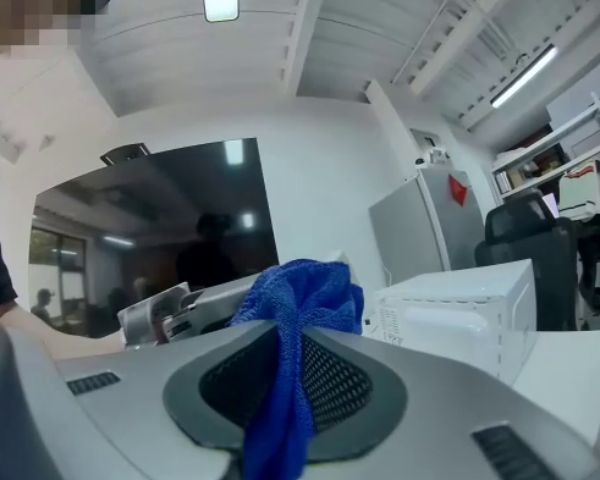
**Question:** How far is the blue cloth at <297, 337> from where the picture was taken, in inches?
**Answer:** Depth: 4.2 inches.

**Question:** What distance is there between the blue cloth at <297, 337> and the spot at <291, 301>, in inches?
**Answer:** Best guess: 0.9 inches.

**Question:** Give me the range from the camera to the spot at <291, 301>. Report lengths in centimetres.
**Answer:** Its depth is about 11.5 centimetres.

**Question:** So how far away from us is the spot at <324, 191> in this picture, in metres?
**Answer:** Roughly 1.301 metres from the viewpoint.

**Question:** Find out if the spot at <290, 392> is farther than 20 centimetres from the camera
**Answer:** No

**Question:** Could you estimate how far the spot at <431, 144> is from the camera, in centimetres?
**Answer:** I'd estimate 142.6 centimetres.

